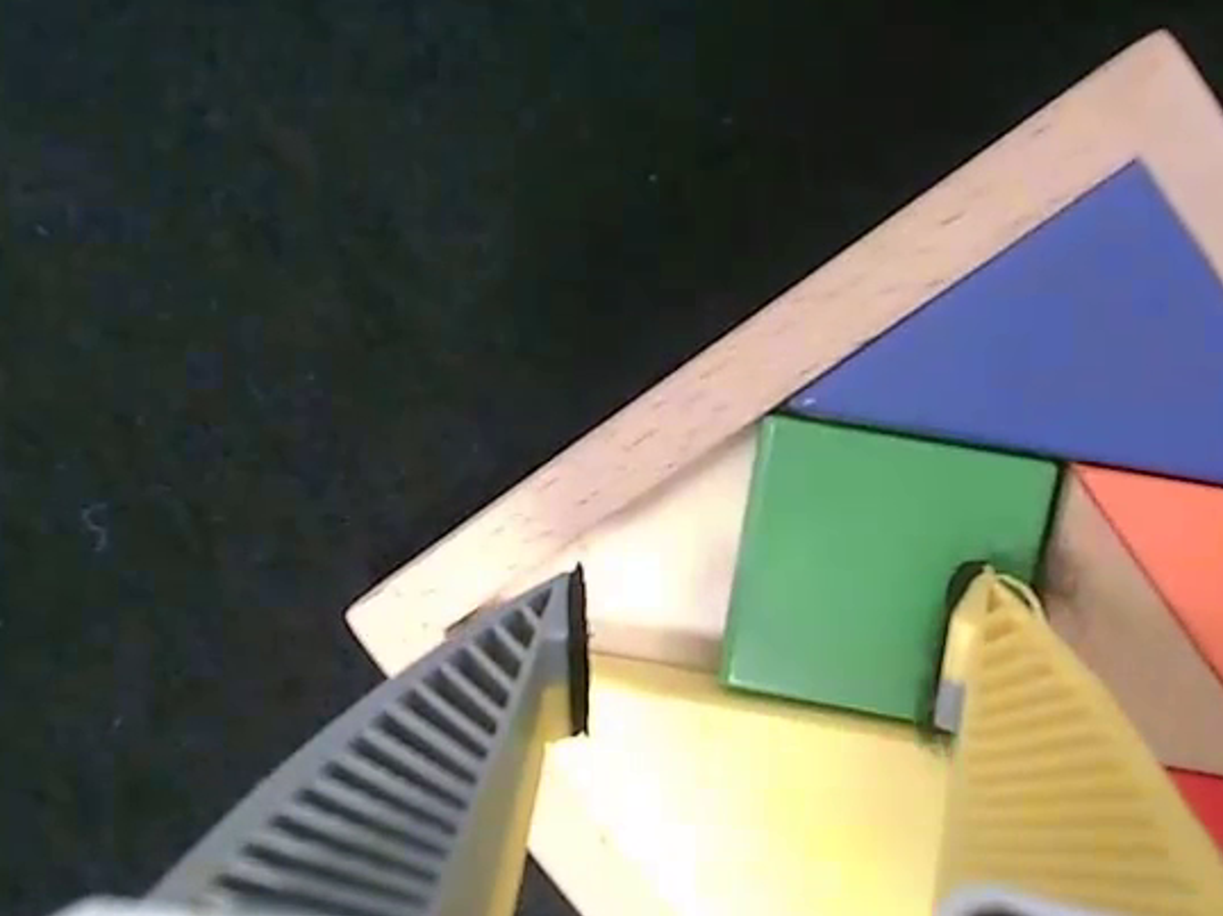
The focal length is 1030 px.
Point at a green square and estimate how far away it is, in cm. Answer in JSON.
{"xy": [876, 564], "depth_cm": 12.7}
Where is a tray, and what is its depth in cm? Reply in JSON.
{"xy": [683, 435], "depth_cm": 12.7}
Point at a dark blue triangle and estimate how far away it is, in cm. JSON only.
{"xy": [1092, 351], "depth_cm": 11.9}
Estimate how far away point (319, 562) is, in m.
0.140
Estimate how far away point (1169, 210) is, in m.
0.115
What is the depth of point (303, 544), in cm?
14.0
